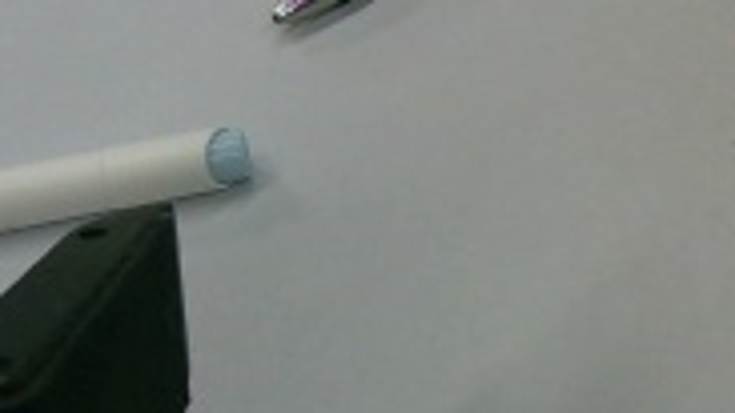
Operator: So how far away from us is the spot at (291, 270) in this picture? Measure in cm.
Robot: ~17.3 cm
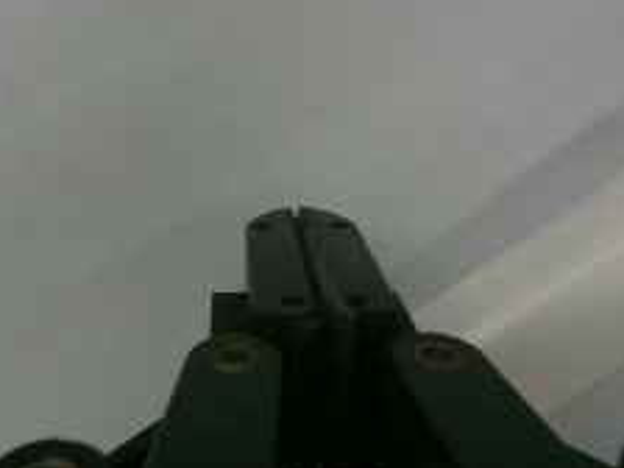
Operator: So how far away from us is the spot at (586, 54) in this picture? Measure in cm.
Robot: ~12.5 cm
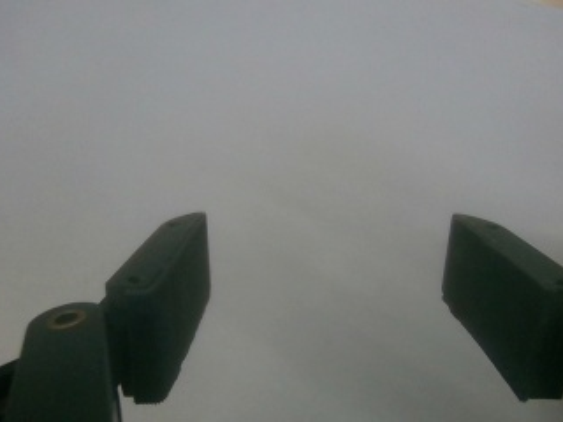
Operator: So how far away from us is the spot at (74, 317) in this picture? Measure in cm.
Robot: ~6.6 cm
